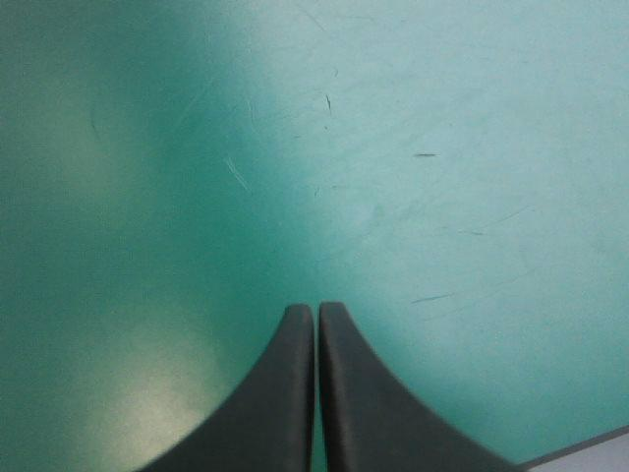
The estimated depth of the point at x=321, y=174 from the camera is 21.9 cm.
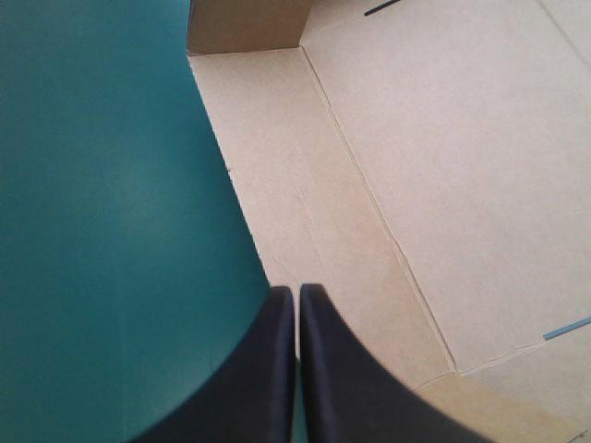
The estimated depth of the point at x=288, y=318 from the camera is 9.7 cm.
